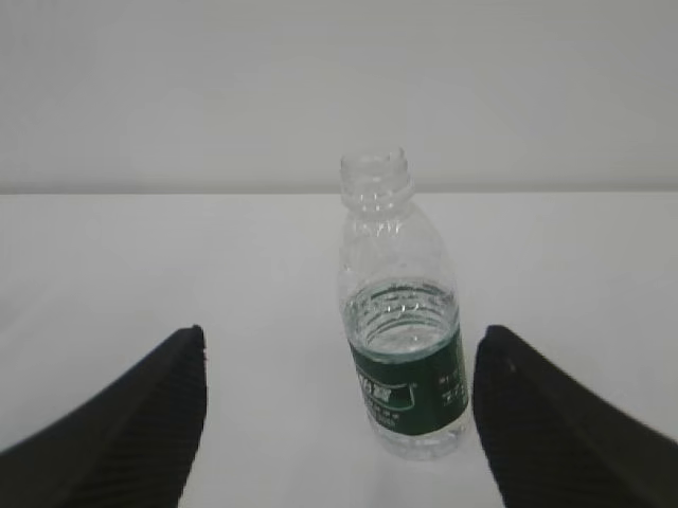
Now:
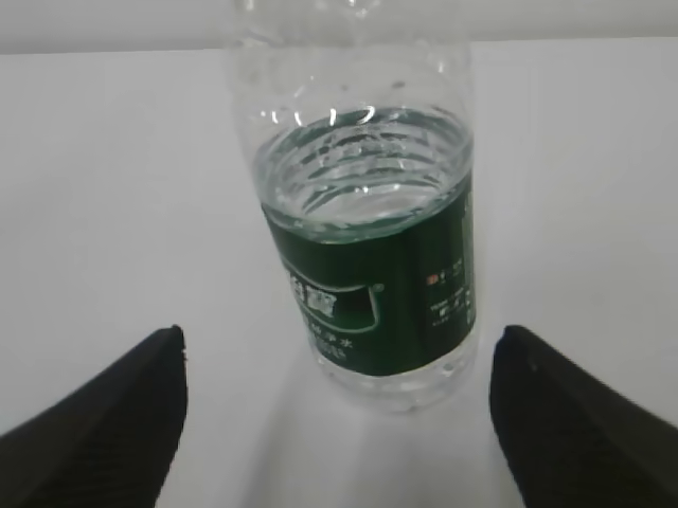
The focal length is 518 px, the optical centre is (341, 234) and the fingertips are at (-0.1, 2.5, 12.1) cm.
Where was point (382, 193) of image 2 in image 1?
[412, 331]
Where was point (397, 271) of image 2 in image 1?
[424, 377]
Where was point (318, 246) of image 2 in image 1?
[380, 364]
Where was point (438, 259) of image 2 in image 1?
[444, 370]
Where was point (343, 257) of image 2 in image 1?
[395, 370]
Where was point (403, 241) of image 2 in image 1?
[426, 361]
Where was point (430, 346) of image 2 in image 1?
[442, 418]
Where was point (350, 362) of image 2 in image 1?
[396, 427]
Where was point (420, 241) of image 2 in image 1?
[435, 360]
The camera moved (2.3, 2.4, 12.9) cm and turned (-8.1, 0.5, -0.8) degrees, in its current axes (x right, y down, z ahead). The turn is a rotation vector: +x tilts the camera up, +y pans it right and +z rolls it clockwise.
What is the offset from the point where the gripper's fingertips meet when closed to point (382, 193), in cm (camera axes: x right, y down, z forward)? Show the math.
Same point in image 1: (412, 331)
Lens distortion: small
Without the rotation = (412, 331) rotated by (8.1, -0.5, 0.8) degrees = (405, 258)
Parallax in y = 258 - 193 = 65 px
Pixels from centre = 258 - 234 = 24 px
Depth = (focal length * move down - pixels from centre * move ahead) / parallax = (518 * 2.4 - 24 * 12.9) / 65 = (1243.2 - 309.6) / 65 = 933.6 / 65 = 14.4 cm
Right of the camera = (x - centre x) * depth / focal length = (382 - 341) * 14.4 / 518 = 1.1 cm
Down from the camera = (y - centre y) * depth / focal length = (193 - 234) * 14.4 / 518 = -1.1 cm
From the fingertips = (right, down, depth) - fingertips = (1.1, -1.1, 14.4) - (-0.1, 2.5, 12.1) = (1.2, -3.6, 2.3) cm
Would closing now pinch that exact spot? no
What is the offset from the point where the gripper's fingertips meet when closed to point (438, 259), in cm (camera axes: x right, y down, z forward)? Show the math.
Same point in image 1: (444, 370)
Lens distortion: small
Without the rotation = (444, 370) rotated by (8.1, -0.5, 0.8) degrees = (435, 295)
Parallax in y = 295 - 259 = 36 px
Pixels from centre = 295 - 234 = 61 px
Depth = (focal length * move down - pixels from centre * move ahead) / parallax = (518 * 2.4 - 61 * 12.9) / 36 = (1243.2 - 786.9) / 36 = 456.3 / 36 = 12.7 cm
Right of the camera = (x - centre x) * depth / focal length = (438 - 341) * 12.7 / 518 = 2.4 cm
Down from the camera = (y - centre y) * depth / focal length = (259 - 234) * 12.7 / 518 = 0.6 cm
From the fingertips = (right, down, depth) - fingertips = (2.4, 0.6, 12.7) - (-0.1, 2.5, 12.1) = (2.5, -1.9, 0.6) cm
Would closing now pinch that exact spot? maybe
